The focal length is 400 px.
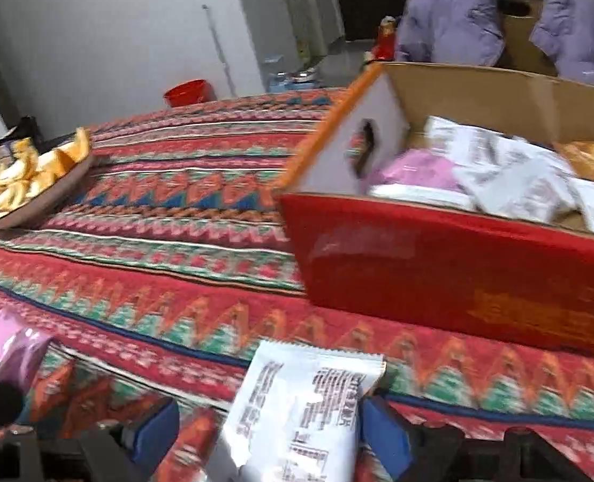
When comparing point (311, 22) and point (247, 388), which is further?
point (311, 22)

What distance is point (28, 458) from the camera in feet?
0.20

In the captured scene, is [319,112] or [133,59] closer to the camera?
[319,112]

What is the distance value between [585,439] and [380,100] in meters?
0.27

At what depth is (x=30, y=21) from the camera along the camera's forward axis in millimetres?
2573

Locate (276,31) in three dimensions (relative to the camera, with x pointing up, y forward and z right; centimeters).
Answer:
(160.3, 272.8, -12.8)

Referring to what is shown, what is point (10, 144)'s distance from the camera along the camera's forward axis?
173.9cm

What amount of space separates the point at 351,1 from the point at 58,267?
460.7 cm

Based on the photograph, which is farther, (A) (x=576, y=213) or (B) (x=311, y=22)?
(B) (x=311, y=22)

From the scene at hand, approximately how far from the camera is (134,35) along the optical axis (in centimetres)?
254.6

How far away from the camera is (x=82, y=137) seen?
1.357 ft

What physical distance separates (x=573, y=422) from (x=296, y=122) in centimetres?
36.9

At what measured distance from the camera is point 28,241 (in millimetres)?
351

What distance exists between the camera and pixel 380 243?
6.37 inches

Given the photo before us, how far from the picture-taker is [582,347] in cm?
14.8

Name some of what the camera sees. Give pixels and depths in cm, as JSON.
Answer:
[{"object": "box", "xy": [484, 278], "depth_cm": 15.1}, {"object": "white printed snack packet", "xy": [296, 428], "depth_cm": 13.0}]

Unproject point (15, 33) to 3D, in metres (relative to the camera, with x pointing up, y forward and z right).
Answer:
(2.126, 2.688, -2.542)

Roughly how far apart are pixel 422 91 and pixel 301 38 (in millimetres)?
3354
